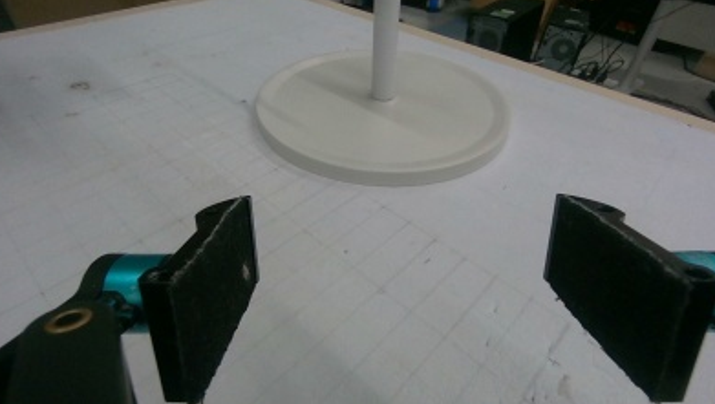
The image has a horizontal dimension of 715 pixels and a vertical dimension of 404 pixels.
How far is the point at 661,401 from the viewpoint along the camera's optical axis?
0.068 metres

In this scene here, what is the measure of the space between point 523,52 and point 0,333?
1927mm

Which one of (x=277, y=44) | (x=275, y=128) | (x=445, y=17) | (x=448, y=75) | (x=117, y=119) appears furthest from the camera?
(x=445, y=17)

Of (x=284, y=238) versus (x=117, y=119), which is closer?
(x=284, y=238)

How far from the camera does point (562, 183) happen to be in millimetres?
268

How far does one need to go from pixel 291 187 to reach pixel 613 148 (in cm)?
24.4

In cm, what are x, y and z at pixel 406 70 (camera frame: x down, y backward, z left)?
(-12.4, -37.4, -4.7)

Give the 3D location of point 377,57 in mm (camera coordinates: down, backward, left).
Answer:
(-111, -306, -16)

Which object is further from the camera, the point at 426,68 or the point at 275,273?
the point at 426,68

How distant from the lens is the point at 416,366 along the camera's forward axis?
0.170 m

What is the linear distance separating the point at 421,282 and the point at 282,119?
0.552 ft

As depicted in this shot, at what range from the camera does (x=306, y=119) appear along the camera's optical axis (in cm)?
30.3

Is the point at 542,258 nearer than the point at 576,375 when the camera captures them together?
No

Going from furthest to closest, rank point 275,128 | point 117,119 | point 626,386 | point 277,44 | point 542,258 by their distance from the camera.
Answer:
point 277,44 > point 117,119 > point 275,128 > point 542,258 > point 626,386

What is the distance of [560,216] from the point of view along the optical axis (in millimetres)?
96

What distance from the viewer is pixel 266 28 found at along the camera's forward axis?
486 mm

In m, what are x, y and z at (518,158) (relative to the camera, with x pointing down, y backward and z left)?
(-0.032, -0.290, -0.118)

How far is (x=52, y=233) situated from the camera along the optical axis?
0.224m

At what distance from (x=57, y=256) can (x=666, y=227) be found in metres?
0.348

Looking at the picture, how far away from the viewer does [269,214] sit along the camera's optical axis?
0.240m

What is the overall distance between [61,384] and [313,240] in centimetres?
17.7

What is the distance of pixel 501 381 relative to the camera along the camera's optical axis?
0.166 m

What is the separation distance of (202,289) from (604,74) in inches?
88.13
